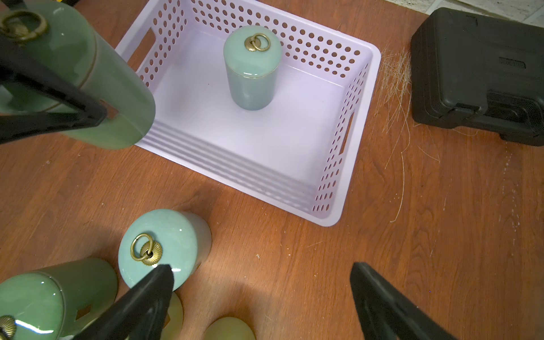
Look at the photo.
(1) how far in front of the tool tip is the basket at (280, 151), along the approach
Use mm. Tell me briefly.
Solution: 230mm forward.
(2) left/right + up/down from the gripper's centerline to the teal tea canister at (252, 50)
Use mm. Answer in a sentence.
Solution: The offset is 17mm left and 104mm up.
(3) For alignment with the basket at (280, 151), is a left correction of the hand required? Answer yes or no.
Solution: No.
